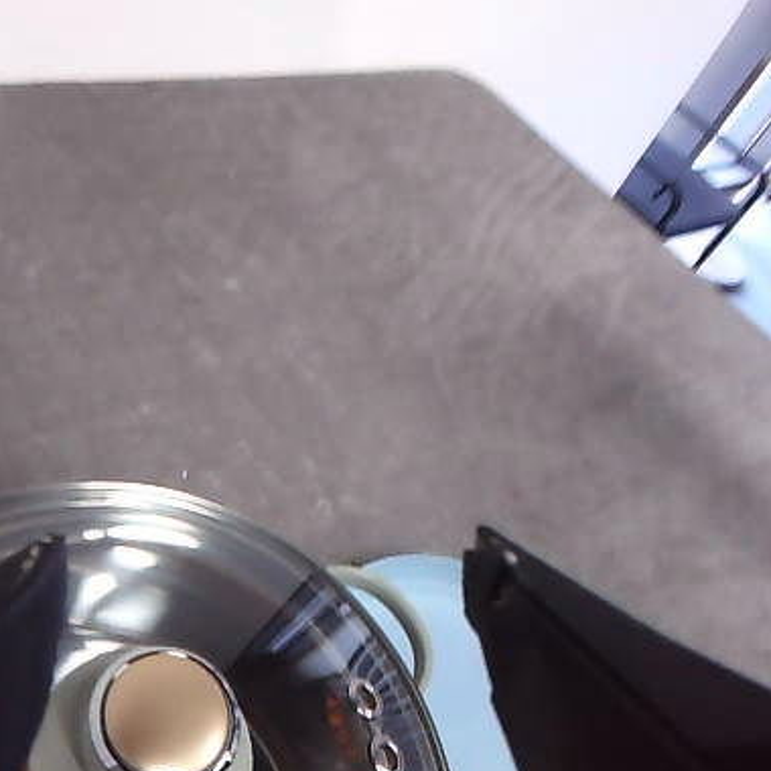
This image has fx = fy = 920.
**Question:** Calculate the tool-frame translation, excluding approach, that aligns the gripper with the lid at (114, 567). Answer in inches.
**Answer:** left: 2.5; down: 5.4

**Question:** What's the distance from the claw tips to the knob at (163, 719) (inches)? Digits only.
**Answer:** 6.2

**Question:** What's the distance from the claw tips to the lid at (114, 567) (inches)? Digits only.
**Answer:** 10.3

